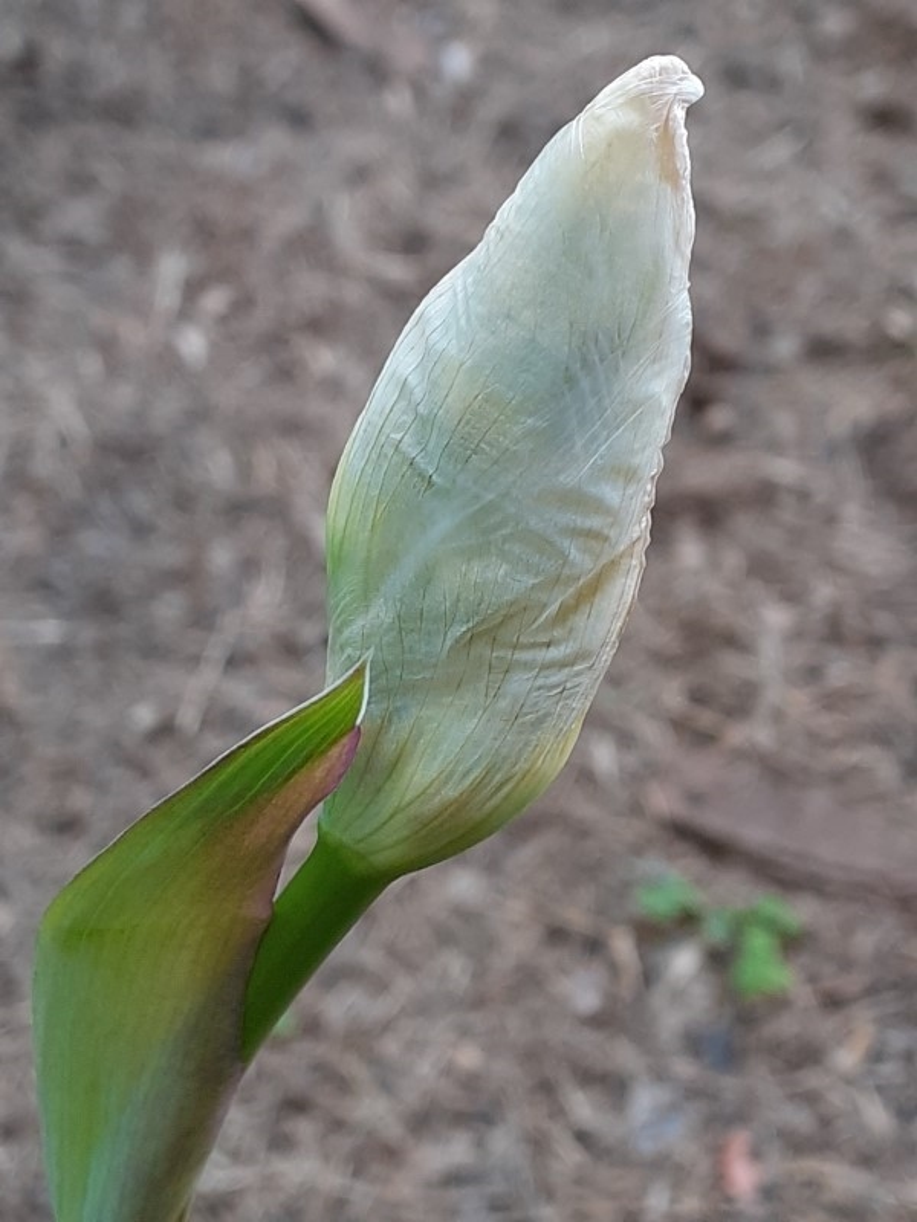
What is the longest dimension of the iris flower bud at (511, 484)? A rough figure will do. Answer: Maybe 0.08 meters.
What's the minimum gripper opening that fits around the iris flower bud at (511, 484)? A rough figure will do. Answer: Probably around 0.03 meters.
